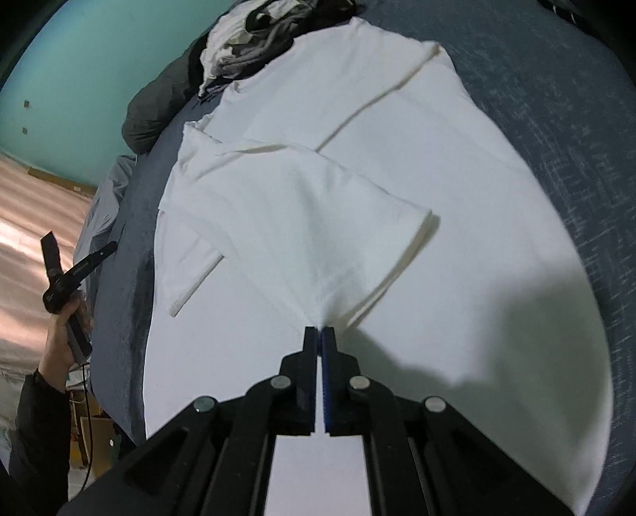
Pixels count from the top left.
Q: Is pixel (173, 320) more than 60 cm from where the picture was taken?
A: No.
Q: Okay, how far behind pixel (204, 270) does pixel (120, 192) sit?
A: 67.4 cm.
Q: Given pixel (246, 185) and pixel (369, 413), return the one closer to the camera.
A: Pixel (369, 413).
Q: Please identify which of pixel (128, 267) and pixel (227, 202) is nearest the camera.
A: Pixel (227, 202).
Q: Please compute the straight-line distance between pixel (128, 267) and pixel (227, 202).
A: 45.7 cm.
